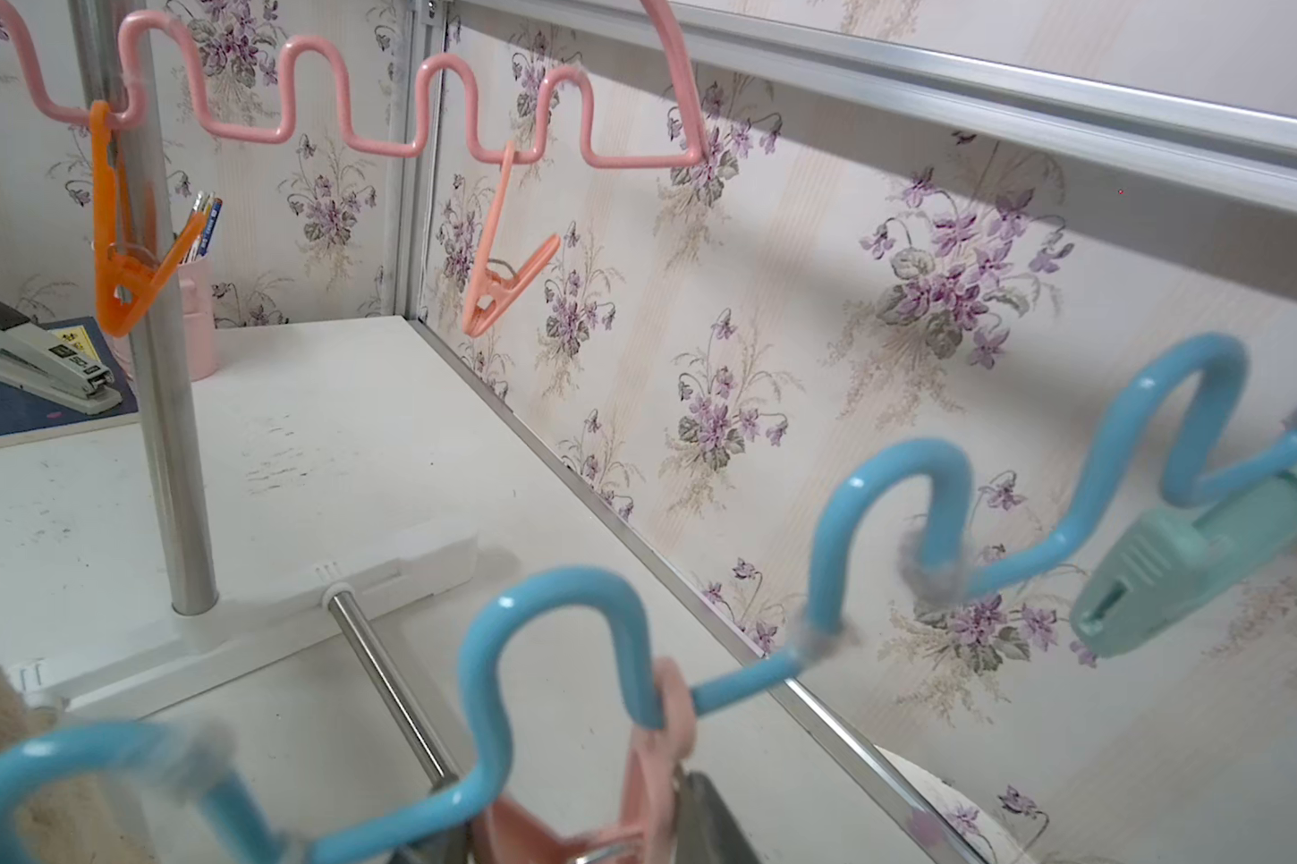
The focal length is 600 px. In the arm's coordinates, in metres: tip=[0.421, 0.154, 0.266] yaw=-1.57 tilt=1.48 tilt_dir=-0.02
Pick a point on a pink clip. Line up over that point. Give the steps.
Pink clip: pixel (590, 858)
Where the gripper would land: (547, 852)
Gap right in the picture ≈ 0.008 m
Gap up in the picture ≈ 0.001 m
Picture right, in the arm's axes = (cos(yaw), sin(yaw)) = (cos(-1.57), sin(-1.57)) = (0.001, -1.000)
Picture up, in the arm's axes = (-sin(yaw), cos(yaw)) = (1.000, 0.001)
Move = gap right * picture right + gap up * picture up = 0.008 * (0.001, -1.000) + 0.001 * (1.000, 0.001) = (0.001, -0.008) m
Target = tip + move = (0.421, 0.154) + (0.001, -0.008) = (0.422, 0.146) m
Length of the move = sqrt(0.001^2 + (-0.008)^2) = 0.008 m
Lined up before moving (within 0.02 m)? 0.008 < 0.02, so yes
